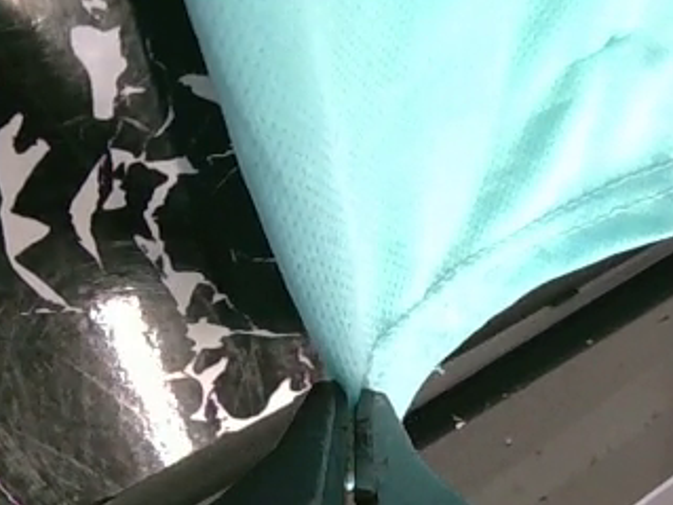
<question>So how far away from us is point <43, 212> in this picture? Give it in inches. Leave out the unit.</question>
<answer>5</answer>
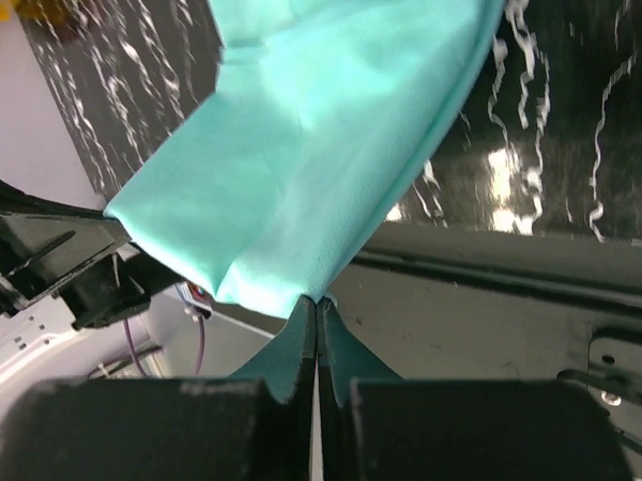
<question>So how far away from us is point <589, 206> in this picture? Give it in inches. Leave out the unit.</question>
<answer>9</answer>
